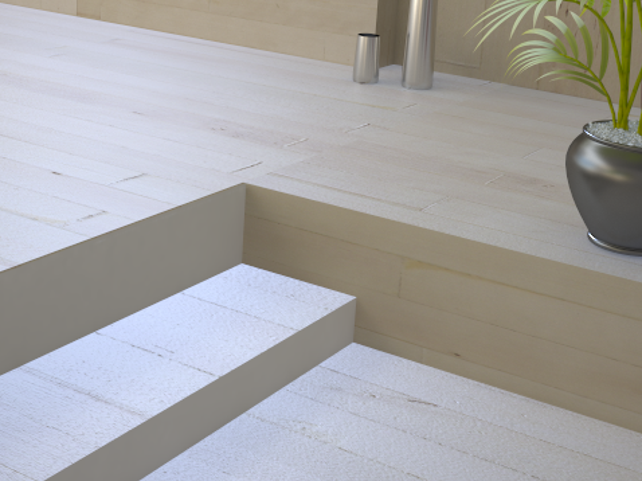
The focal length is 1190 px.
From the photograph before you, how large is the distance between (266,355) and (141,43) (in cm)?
192

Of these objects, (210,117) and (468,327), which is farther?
(210,117)

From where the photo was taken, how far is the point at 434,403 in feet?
6.98

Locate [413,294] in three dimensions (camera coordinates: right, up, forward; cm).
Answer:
(17, -10, 225)

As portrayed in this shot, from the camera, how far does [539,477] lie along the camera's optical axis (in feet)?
6.29

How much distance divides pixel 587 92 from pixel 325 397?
1.61 meters

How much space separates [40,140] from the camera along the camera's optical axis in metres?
2.59

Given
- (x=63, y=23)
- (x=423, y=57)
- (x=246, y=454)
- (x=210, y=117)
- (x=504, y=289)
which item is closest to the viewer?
(x=246, y=454)

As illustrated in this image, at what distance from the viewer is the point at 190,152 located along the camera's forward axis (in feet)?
8.44

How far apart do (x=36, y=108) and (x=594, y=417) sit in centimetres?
151

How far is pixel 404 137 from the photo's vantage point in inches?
111

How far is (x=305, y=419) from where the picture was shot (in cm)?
204

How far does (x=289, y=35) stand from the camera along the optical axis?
12.1 feet

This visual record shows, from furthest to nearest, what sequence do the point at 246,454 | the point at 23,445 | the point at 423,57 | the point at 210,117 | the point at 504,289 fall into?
1. the point at 423,57
2. the point at 210,117
3. the point at 504,289
4. the point at 246,454
5. the point at 23,445

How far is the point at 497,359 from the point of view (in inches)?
86.1

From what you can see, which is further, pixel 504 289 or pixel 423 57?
pixel 423 57

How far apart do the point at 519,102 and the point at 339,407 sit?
144cm

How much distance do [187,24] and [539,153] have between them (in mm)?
1571

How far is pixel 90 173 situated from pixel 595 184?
990mm

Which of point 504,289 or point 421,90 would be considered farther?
point 421,90

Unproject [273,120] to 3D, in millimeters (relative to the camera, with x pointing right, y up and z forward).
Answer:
(-117, 294, 2895)

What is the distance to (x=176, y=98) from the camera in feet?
9.99

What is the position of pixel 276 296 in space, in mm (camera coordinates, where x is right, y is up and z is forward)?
(-86, -104, 2293)
